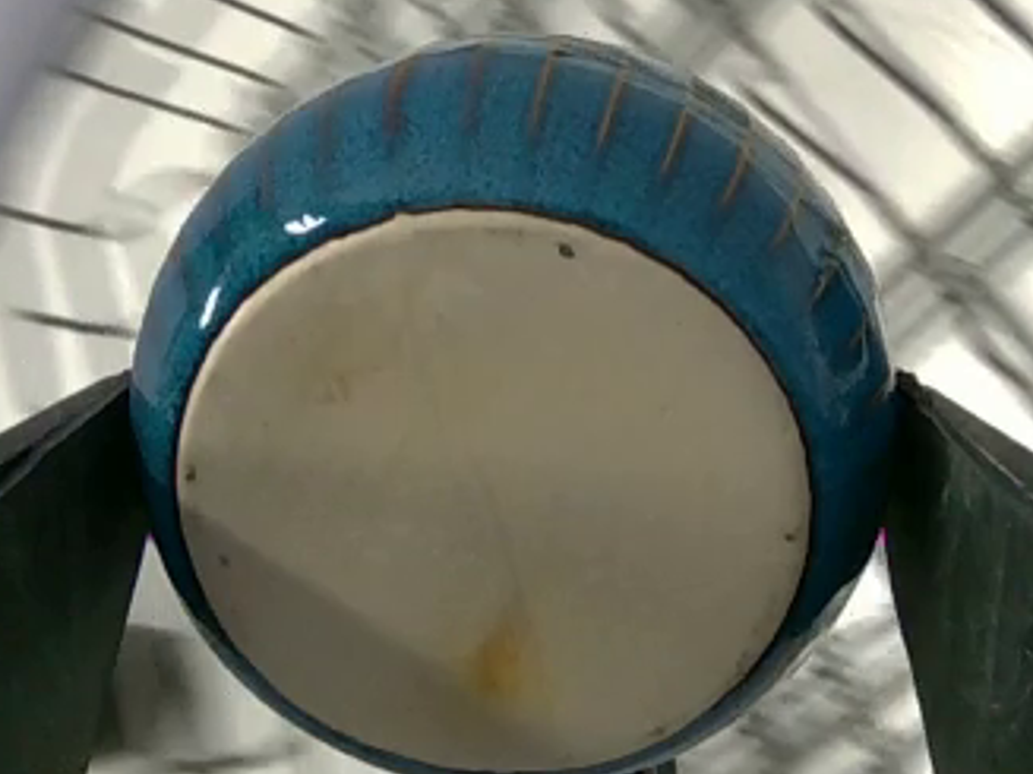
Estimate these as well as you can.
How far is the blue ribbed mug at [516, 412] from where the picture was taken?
11.4cm
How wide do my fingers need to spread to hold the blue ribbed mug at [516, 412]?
7.4cm
